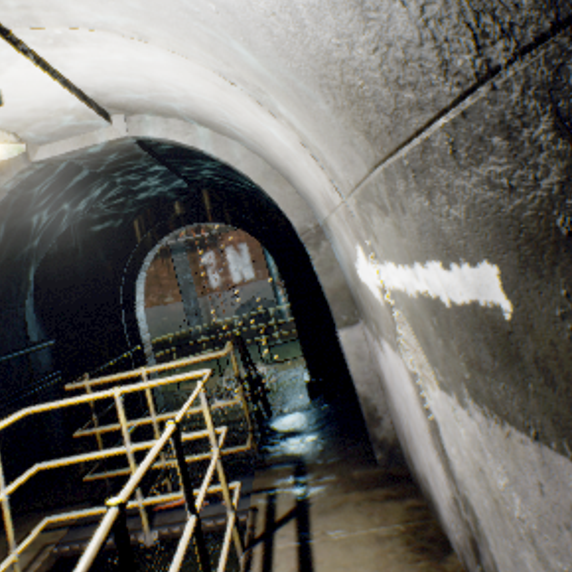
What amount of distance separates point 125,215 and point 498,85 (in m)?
11.6

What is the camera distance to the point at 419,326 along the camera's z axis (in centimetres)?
308

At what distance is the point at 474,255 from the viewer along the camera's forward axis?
1911 millimetres

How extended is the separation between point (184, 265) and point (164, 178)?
17847 mm

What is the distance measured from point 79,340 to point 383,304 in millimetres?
9815

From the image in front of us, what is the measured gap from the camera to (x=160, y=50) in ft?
12.3

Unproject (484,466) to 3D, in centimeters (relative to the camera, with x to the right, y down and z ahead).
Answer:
(71, 65, 274)

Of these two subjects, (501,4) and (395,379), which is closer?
(501,4)

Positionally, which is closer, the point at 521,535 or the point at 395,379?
the point at 521,535

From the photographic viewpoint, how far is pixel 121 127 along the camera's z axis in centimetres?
612

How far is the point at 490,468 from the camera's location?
2.64 meters

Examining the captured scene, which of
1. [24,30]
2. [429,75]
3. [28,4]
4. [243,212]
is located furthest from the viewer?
[243,212]

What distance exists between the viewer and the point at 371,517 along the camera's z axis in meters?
5.28

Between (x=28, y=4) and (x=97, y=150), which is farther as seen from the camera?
(x=97, y=150)

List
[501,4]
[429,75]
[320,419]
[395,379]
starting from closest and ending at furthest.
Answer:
[501,4] < [429,75] < [395,379] < [320,419]

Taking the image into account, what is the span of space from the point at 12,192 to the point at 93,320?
6.07 metres

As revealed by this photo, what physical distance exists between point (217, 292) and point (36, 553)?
22.6 meters

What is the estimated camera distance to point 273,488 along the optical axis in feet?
20.7

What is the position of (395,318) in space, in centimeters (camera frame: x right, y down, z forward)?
(56, 15, 376)

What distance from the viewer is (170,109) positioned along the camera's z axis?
18.7 feet

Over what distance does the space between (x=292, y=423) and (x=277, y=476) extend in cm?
195

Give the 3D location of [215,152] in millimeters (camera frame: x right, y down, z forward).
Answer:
(-723, -1347, 6175)

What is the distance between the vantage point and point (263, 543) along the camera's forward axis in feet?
16.9
